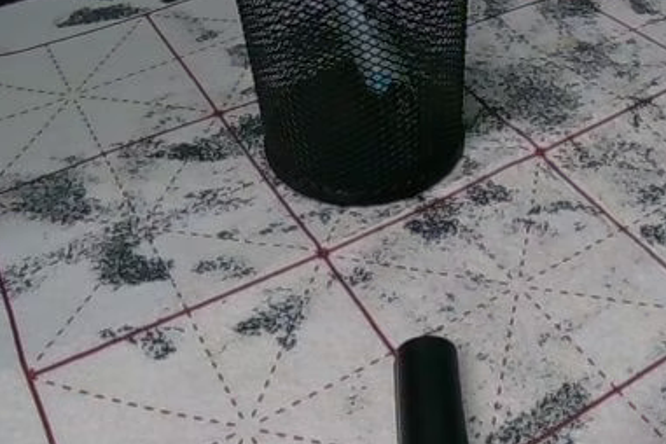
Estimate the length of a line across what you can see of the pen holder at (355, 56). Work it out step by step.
Physical span: about 7.5 cm
Edges: (243, 34), (465, 34)
Span in pixels = 465 - 243 = 222 px
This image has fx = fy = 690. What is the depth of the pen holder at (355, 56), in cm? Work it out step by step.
Depth = focal length * physical span / span in pixels = 690 * 7.5 / 222 = 23.3 cm
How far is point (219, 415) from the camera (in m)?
0.206
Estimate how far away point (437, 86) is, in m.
0.242
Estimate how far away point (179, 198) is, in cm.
26.6
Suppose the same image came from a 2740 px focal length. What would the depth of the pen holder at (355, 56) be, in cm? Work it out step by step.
Depth = focal length * physical span / span in pixels = 2740 * 7.5 / 222 = 92.6 cm
